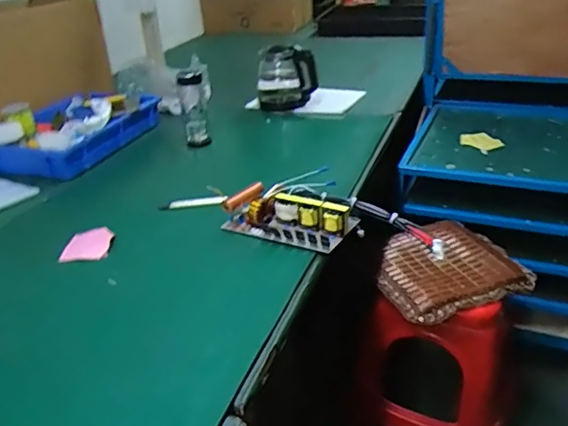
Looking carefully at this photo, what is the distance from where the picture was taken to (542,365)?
160.6 centimetres

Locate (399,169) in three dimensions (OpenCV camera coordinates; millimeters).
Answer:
(327, -124, 1486)

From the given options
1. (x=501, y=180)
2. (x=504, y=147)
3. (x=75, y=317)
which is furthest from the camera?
(x=504, y=147)

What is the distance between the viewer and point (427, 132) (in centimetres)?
169.2

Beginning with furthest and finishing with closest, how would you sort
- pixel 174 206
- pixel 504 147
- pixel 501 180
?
pixel 504 147 > pixel 501 180 > pixel 174 206

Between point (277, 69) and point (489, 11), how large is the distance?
0.70m

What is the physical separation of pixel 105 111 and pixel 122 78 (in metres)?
0.23

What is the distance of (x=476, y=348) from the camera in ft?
3.78

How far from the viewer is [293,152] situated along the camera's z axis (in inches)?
59.67

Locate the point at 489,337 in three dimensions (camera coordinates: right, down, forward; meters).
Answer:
(0.445, 0.270, 1.140)

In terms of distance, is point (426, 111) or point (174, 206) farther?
point (426, 111)

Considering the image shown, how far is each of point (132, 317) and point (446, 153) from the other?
105.5 cm

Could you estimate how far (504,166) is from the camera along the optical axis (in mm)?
1467

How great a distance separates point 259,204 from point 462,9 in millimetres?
1150

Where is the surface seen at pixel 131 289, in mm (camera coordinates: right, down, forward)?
(-268, 135, 925)

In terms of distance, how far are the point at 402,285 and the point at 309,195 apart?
14.64 inches

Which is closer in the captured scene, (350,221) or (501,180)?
(350,221)

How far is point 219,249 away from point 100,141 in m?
0.58

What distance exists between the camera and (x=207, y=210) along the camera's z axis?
98.8cm

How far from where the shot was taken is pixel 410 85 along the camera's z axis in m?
1.75

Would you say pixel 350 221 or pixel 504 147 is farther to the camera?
pixel 504 147

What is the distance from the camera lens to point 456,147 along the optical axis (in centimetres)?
160.4

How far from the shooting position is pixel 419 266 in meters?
1.25
